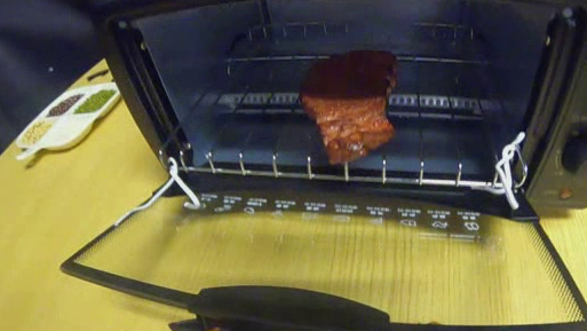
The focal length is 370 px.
Between point <84, 155> and point <544, 23>, the object deeper in the scene is point <84, 155>.
The vector from point <546, 245> to point <562, 103> has a length of 12.3 centimetres.
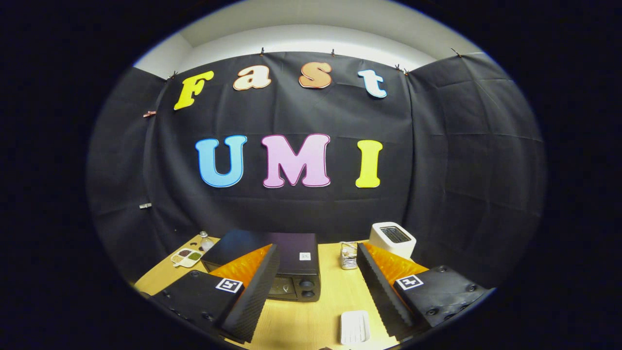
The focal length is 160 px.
Between point <194, 201> and point <302, 246>, the object deeper in the scene is point <194, 201>.
The vector from point <310, 184> to point <236, 86> has a length of 80.6 centimetres.
